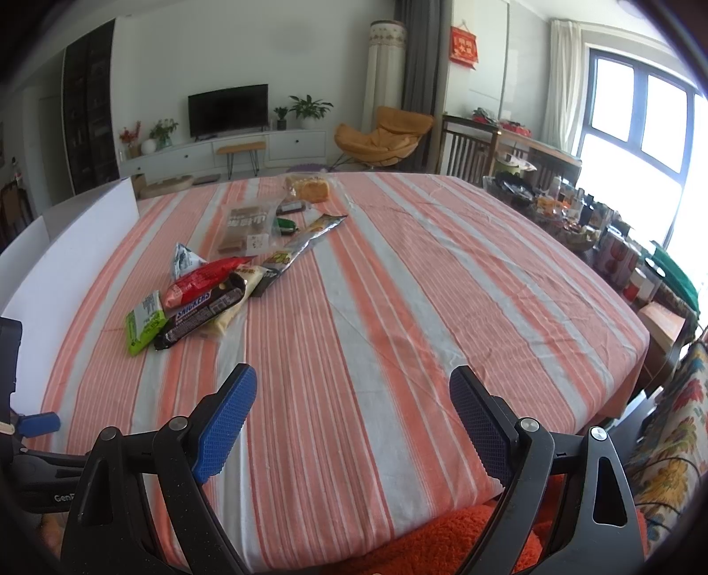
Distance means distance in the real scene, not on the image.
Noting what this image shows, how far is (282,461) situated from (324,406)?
0.173 ft

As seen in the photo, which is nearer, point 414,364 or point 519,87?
point 414,364

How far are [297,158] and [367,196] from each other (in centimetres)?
245.6

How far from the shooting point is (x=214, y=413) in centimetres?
7.5

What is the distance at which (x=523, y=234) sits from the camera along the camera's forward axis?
0.467 m

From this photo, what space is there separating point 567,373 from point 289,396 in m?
0.273

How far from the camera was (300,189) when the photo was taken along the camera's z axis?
1.470 feet

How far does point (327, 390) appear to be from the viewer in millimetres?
201

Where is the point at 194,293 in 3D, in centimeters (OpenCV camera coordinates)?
(-16.6, 0.0, 25.7)

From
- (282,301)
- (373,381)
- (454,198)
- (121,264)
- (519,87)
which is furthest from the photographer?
(519,87)

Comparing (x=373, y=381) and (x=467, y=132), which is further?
(x=467, y=132)

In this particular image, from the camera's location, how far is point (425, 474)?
0.149 meters

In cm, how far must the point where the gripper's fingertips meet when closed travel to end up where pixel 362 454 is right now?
8.0

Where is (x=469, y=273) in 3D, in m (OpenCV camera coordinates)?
(0.159, -0.026, 0.340)

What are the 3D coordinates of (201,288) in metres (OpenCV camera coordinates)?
(-0.161, -0.005, 0.264)

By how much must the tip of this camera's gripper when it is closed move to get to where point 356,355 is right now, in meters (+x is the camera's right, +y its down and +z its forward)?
(0.004, 0.017, 0.101)

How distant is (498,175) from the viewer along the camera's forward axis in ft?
2.701

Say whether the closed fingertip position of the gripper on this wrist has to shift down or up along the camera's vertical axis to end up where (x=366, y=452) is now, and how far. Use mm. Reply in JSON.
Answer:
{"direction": "down", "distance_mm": 72}

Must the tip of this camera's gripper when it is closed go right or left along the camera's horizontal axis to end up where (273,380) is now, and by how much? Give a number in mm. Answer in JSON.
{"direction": "left", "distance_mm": 62}

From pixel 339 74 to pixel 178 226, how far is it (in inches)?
112.95

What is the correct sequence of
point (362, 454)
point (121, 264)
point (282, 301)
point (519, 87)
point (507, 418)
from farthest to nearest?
point (519, 87) > point (121, 264) > point (282, 301) > point (362, 454) > point (507, 418)

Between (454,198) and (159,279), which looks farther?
(454,198)

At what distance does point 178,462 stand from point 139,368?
20.8 centimetres

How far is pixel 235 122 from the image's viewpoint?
2.280m

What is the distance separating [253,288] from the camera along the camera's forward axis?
274 mm

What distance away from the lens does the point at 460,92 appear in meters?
1.896

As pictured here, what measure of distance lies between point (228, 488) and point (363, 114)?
3.098 meters
